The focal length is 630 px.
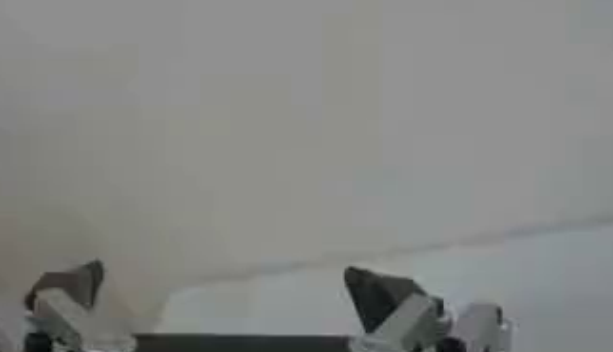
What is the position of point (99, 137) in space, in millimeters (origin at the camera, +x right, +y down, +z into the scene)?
(-237, -43, 696)

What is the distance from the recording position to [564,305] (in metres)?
0.563

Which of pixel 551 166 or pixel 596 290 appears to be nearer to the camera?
pixel 596 290

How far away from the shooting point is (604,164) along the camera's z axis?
67.9 cm

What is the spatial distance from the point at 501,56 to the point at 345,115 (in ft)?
0.531

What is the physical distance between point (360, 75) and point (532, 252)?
0.236m

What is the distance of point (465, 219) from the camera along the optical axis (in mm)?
701

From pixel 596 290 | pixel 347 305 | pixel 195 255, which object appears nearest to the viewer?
pixel 596 290

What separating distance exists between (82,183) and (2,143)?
11.0 cm

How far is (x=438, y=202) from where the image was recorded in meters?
0.698

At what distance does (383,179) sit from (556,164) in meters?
0.168

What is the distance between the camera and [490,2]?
639 millimetres

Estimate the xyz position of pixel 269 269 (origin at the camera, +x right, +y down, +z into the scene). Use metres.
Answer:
(-0.045, 0.105, 0.729)

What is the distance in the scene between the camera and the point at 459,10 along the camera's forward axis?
64.2cm

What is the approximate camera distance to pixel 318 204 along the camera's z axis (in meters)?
0.706

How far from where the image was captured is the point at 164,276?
0.742 meters

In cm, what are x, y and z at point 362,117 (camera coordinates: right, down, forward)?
(5.6, -6.3, 67.7)

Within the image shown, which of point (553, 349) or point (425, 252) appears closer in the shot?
point (553, 349)

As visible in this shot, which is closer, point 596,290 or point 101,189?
point 596,290

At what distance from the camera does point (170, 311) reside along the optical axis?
0.684m

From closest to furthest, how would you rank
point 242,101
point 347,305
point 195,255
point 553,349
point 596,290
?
point 553,349, point 596,290, point 347,305, point 242,101, point 195,255

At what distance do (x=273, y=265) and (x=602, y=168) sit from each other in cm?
34.9

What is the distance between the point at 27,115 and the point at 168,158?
17.7cm
